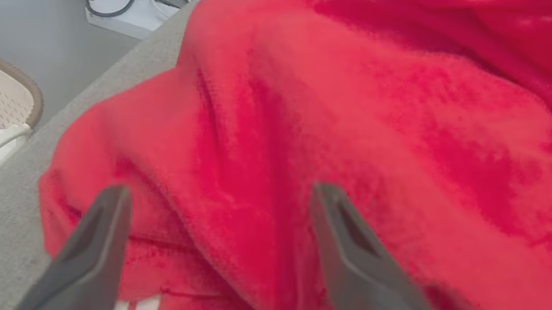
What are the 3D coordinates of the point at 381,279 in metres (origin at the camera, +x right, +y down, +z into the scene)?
(0.017, 0.020, 0.078)

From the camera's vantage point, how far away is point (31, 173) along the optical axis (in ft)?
0.648

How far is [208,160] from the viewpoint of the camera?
0.455ft

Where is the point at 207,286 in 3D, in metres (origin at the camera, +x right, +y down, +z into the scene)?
(-0.021, 0.039, 0.137)

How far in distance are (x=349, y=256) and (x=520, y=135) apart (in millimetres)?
77

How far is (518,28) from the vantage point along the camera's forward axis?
0.456 feet

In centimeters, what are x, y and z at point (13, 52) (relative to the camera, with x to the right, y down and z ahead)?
(-49.1, -19.1, 79.3)

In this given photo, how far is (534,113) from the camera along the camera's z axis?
0.139 m

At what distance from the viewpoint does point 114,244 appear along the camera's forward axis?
0.277 feet

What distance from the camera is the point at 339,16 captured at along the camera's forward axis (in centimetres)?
16.4

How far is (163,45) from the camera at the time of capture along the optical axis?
262 mm

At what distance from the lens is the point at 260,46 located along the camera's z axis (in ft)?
0.490

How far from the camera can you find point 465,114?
0.447 ft
